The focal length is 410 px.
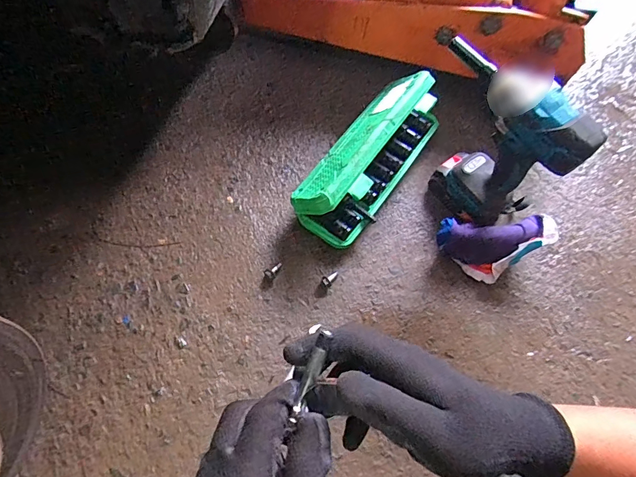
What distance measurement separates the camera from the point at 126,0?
603mm

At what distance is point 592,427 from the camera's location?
0.881ft

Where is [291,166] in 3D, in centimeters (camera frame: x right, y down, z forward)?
(-4.4, -11.7, 66.2)

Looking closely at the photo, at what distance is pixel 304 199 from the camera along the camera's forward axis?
1.788 ft

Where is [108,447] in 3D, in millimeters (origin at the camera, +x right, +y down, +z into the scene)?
(-257, 256, 500)

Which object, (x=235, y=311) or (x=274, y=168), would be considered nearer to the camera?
(x=235, y=311)

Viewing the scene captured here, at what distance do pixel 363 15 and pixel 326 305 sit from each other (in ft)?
1.533

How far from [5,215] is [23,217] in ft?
0.067

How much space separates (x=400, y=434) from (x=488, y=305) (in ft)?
1.343

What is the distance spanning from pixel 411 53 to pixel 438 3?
0.085 metres

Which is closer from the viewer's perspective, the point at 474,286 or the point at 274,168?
the point at 474,286

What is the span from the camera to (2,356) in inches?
10.39

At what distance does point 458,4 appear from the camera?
2.025 feet

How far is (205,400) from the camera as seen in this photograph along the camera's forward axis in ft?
1.723

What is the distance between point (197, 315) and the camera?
56.4 cm

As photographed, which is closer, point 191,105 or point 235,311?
point 235,311

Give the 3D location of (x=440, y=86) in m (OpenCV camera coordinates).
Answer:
(0.212, -0.262, 0.703)

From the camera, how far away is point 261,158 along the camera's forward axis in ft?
2.180

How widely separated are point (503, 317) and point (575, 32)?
428 millimetres

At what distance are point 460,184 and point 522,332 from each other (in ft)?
0.750

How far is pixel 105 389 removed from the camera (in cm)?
52.6

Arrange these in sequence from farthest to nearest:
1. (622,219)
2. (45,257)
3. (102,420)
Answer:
(622,219) > (45,257) > (102,420)

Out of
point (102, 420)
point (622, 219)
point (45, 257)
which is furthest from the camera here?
point (622, 219)
